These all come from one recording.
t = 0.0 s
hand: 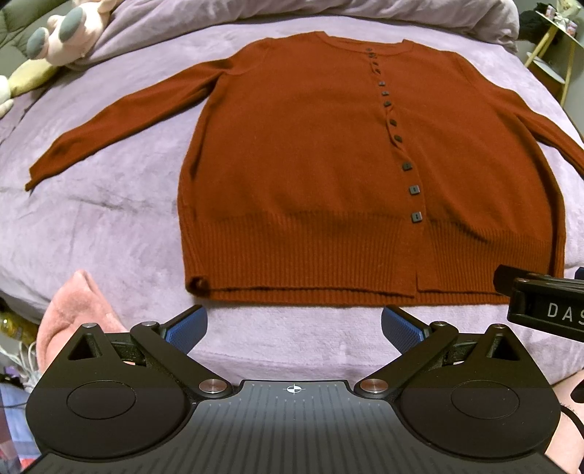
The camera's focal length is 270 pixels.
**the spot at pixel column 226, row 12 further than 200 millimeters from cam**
Yes.

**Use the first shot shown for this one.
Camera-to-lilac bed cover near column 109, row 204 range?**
274 millimeters.

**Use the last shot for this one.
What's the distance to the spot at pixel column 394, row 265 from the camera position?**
224 millimeters.

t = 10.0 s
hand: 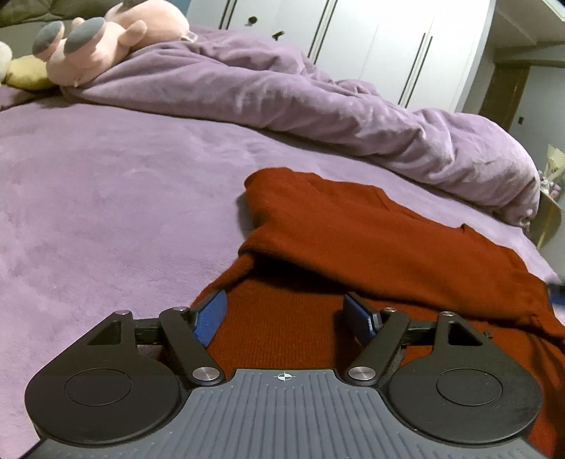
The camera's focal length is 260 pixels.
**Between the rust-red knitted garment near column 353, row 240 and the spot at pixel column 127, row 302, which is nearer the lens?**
The spot at pixel column 127, row 302.

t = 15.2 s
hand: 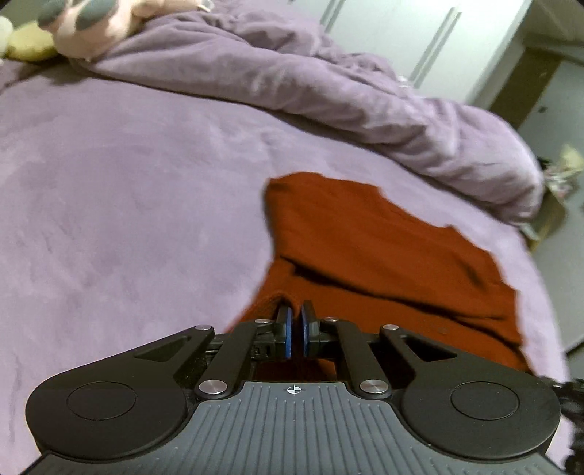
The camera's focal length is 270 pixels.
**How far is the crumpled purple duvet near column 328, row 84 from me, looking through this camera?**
494 millimeters.

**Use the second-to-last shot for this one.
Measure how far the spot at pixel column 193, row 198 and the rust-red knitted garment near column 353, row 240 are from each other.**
157 millimeters.

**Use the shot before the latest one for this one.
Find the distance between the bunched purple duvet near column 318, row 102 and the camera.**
472 millimeters.

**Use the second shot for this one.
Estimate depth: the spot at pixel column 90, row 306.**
123 millimeters.

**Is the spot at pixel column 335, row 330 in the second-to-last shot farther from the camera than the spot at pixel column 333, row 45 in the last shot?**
No.

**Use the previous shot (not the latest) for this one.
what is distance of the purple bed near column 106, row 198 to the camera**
208 millimeters.

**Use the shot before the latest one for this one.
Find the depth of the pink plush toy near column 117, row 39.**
421 millimeters.

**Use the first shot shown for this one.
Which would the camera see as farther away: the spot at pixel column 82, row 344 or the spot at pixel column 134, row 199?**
The spot at pixel column 134, row 199.

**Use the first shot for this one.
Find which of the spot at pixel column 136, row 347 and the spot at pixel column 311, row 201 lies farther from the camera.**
The spot at pixel column 311, row 201.

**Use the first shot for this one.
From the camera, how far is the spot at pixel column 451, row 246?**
226 millimeters.

